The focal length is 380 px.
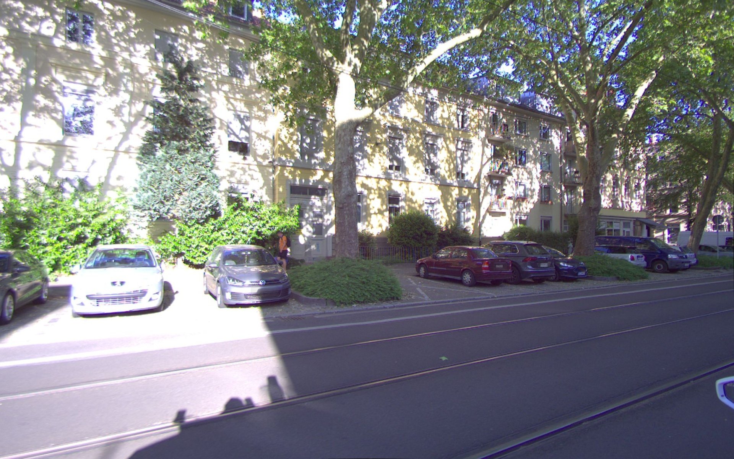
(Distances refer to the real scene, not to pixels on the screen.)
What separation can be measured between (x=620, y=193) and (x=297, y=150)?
3742 centimetres

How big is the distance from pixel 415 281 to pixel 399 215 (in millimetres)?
9290

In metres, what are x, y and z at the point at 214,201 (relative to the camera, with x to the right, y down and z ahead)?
(-6.69, -1.27, 16.16)

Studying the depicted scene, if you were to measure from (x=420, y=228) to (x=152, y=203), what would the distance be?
13479 mm

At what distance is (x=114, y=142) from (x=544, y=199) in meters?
32.6

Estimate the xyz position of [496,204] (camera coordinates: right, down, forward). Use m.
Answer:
(10.11, -2.12, 30.02)

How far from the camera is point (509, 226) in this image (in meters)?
29.8

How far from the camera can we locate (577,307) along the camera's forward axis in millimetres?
8239

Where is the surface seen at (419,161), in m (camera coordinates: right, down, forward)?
(3.58, -4.84, 26.89)

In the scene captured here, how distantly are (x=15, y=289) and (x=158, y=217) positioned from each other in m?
11.5

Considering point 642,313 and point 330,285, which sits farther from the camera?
point 330,285

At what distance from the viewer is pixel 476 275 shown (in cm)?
1340

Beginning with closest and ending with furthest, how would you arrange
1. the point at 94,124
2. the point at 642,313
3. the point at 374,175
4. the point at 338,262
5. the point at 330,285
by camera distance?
the point at 642,313
the point at 330,285
the point at 338,262
the point at 94,124
the point at 374,175

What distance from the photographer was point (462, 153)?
29.4 metres

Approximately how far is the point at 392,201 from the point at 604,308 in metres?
20.2

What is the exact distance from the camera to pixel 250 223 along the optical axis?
56.9 ft

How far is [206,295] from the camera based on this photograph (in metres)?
10.7

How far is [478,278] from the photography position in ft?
50.2

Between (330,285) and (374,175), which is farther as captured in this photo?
(374,175)

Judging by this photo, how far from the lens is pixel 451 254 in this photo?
48.2 feet

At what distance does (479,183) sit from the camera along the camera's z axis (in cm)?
2997

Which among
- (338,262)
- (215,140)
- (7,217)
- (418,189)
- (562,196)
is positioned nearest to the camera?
(338,262)

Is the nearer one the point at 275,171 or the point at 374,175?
the point at 275,171
